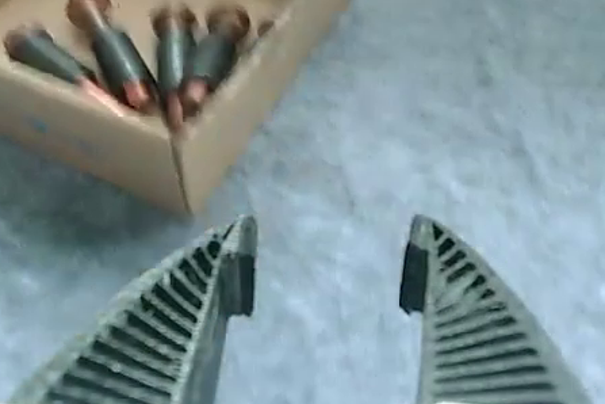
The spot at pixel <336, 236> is 0.0 cm above the floor.
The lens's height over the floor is 19.9 cm.
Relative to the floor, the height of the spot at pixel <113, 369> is 11.4 cm.
